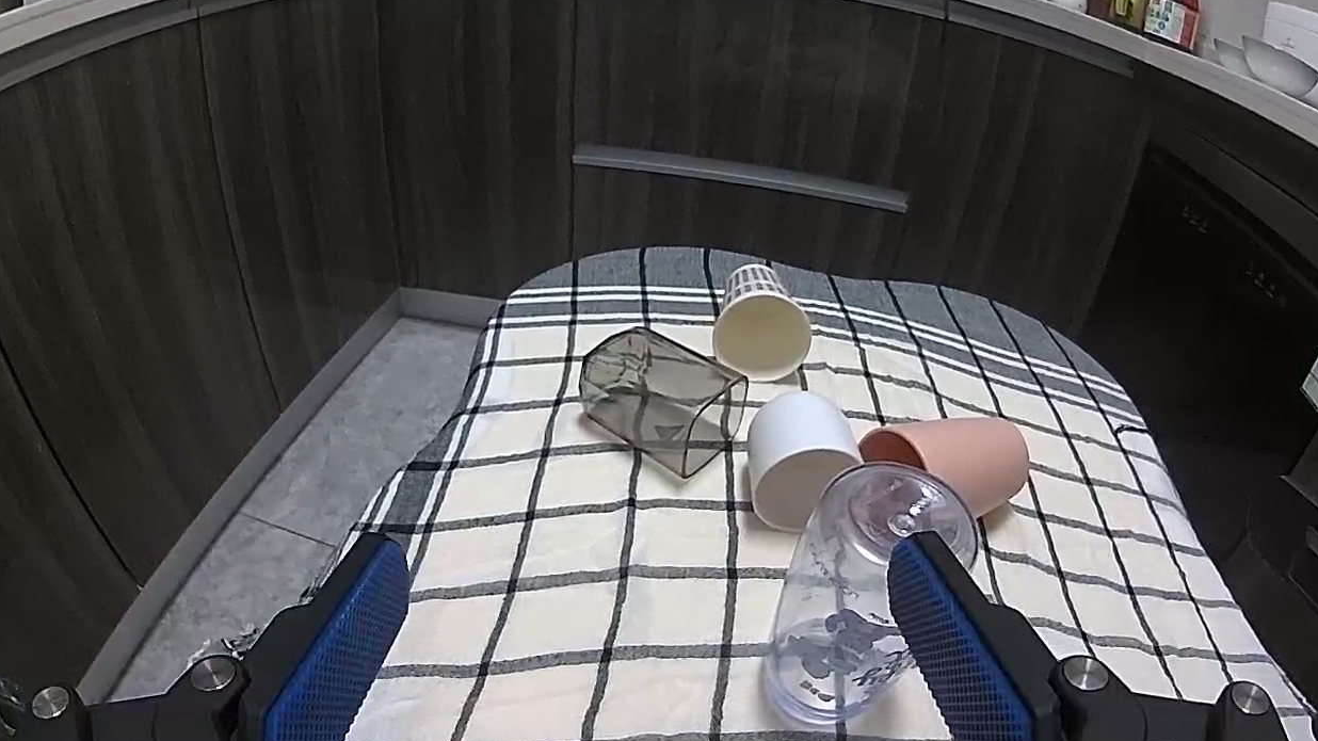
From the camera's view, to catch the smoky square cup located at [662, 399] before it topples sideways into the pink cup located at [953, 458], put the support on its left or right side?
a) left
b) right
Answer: b
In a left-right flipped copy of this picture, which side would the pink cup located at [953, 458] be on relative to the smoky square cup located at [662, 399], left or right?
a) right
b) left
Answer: b
